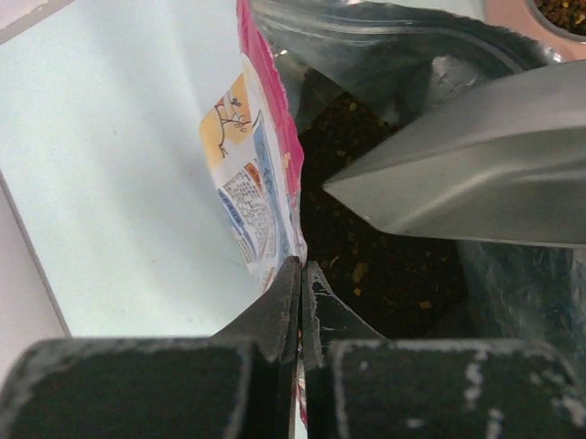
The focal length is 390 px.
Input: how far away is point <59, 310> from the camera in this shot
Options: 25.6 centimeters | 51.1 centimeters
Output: 51.1 centimeters
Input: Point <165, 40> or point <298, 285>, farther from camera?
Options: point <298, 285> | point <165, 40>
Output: point <165, 40>
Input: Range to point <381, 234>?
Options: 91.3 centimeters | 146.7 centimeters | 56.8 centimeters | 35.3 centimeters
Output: 35.3 centimeters
